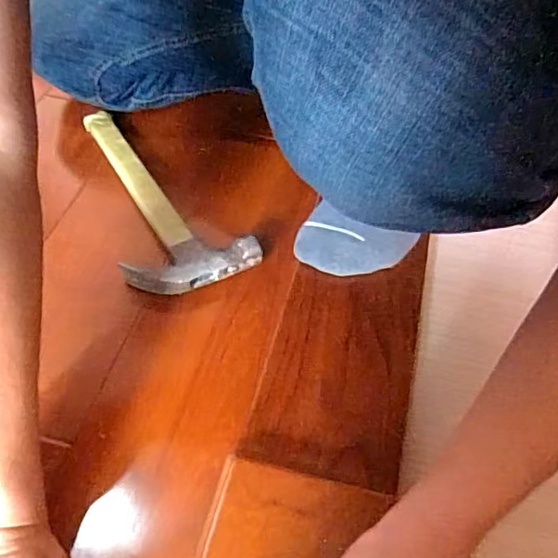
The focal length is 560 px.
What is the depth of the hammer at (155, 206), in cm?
59.4
